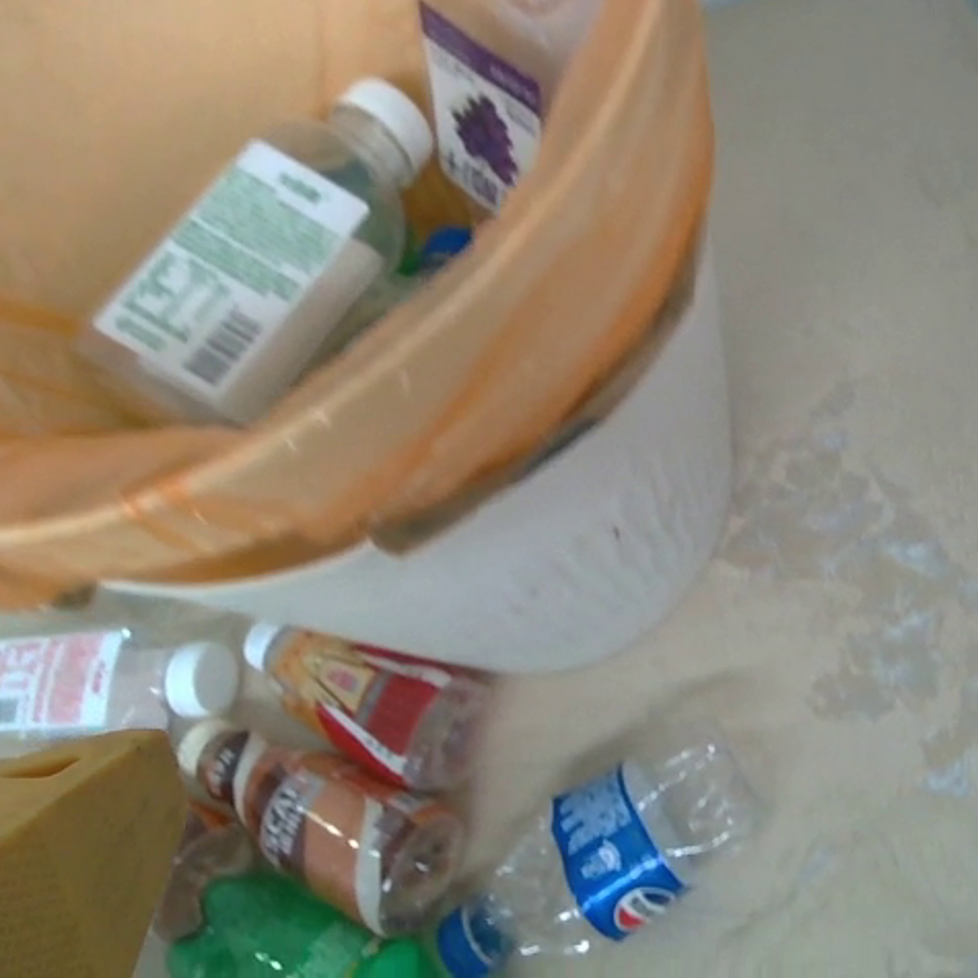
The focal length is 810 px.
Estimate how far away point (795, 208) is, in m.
0.481
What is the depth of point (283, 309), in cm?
28.8
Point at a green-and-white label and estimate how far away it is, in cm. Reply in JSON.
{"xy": [200, 307], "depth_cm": 28.2}
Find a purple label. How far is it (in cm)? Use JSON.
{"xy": [439, 29], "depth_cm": 26.9}
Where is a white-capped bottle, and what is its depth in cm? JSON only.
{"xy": [264, 278], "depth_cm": 28.9}
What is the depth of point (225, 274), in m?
0.287
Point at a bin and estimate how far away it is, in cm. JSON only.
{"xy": [77, 145], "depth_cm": 30.6}
